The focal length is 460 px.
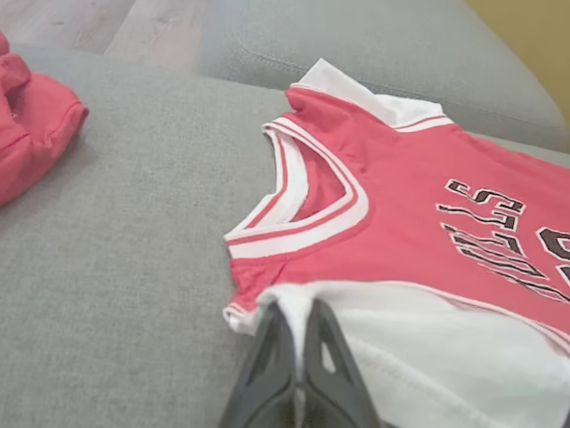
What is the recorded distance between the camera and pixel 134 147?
321 millimetres

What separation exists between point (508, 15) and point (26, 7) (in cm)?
125.2

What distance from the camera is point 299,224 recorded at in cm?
27.4

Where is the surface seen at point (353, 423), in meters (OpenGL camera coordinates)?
(0.011, -0.033, -0.069)

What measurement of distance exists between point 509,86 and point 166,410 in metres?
0.704

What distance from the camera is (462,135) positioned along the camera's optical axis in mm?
420

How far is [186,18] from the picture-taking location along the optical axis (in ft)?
5.142

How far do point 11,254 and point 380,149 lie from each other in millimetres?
269

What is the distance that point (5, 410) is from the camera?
0.176 meters

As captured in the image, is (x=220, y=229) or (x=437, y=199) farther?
(x=437, y=199)

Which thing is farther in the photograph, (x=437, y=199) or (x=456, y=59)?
(x=456, y=59)

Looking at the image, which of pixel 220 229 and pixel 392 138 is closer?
pixel 220 229

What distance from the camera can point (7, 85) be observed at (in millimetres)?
302

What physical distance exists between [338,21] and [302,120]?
37.7 cm

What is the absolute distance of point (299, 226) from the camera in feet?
0.894

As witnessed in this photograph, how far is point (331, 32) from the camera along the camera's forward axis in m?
0.664

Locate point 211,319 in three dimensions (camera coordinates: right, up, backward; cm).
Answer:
(-3.7, -5.3, -22.5)

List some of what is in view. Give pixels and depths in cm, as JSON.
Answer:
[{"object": "grey cushion", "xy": [372, 21], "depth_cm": 71.9}]
